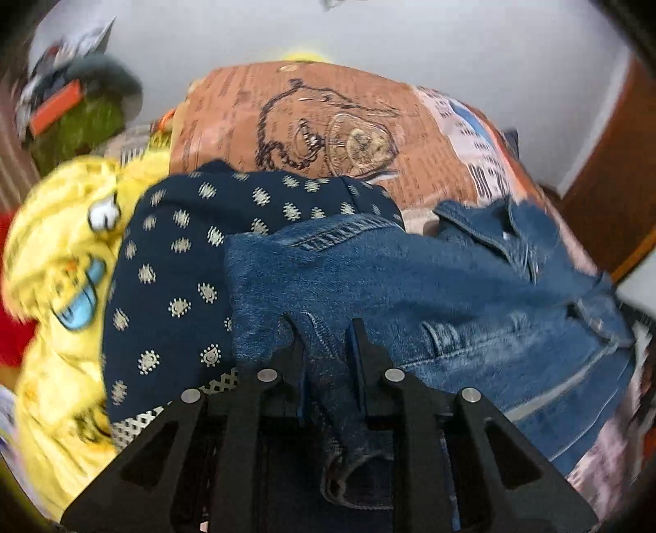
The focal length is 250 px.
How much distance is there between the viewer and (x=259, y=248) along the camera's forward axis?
0.123m

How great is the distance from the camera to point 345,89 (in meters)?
0.357

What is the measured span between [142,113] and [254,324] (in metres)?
1.504

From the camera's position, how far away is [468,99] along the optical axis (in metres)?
0.952

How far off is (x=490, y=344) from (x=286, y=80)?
40.4cm

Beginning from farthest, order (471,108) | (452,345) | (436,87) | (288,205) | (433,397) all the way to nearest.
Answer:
(436,87)
(471,108)
(288,205)
(452,345)
(433,397)

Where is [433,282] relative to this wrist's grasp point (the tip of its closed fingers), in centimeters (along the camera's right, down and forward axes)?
(5.9, -2.5, 0.0)

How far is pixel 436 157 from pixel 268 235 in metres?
0.294

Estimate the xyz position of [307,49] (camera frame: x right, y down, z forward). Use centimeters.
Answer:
(-8.7, -93.6, 79.2)

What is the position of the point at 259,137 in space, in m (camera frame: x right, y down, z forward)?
(-0.080, -0.151, 0.263)

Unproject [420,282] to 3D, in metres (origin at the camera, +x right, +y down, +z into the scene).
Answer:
(0.051, 0.009, 0.130)

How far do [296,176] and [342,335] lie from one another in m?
0.113

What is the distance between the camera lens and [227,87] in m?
0.262

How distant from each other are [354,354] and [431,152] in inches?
13.23

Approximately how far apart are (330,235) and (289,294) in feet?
0.148

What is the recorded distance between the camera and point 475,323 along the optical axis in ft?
0.399

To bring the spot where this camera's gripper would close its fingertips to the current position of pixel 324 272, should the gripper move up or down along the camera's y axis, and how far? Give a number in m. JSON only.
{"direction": "up", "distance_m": 0.031}

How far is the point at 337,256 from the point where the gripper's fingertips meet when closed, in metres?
0.040

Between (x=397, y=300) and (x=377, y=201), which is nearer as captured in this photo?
(x=397, y=300)

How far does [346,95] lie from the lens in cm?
35.1

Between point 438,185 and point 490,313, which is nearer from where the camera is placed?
point 490,313

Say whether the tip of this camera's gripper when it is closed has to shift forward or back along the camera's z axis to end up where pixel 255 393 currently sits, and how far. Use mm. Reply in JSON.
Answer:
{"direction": "back", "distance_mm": 64}

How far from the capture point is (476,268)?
0.141m

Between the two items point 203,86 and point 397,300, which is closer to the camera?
point 397,300

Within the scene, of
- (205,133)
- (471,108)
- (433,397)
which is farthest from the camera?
(471,108)

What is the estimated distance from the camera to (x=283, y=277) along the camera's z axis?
120mm

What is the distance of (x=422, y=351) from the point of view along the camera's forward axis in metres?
0.110
